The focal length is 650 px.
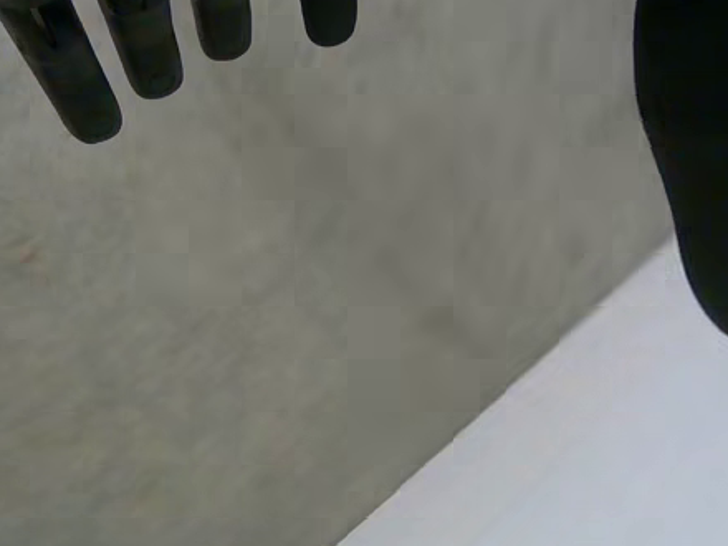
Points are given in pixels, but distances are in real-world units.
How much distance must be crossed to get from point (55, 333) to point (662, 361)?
0.55 m

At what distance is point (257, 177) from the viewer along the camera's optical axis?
2.151 ft

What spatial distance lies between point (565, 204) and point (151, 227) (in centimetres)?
46.1

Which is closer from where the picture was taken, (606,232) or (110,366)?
(110,366)

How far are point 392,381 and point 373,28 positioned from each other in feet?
1.24

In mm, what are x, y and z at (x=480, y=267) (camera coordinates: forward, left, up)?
(723, -129, 6)

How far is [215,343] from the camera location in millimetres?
631

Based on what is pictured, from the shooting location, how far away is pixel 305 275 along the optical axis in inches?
26.11

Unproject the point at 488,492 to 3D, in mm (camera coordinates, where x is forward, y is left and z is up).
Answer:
(558, -108, -189)

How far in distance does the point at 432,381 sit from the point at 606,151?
0.35m

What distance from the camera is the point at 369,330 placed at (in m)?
0.68

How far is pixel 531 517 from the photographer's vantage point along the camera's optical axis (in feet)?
1.60

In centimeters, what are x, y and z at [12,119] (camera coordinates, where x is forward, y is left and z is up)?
(58.9, 32.3, 14.1)

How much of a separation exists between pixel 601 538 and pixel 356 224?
381 mm

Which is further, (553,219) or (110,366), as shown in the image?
(553,219)

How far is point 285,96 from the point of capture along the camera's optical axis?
670 mm

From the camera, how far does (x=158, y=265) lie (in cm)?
62.0

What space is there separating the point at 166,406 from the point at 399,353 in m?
0.24

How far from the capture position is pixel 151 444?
0.61m

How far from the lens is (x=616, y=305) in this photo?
0.75 meters

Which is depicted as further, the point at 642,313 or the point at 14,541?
the point at 642,313
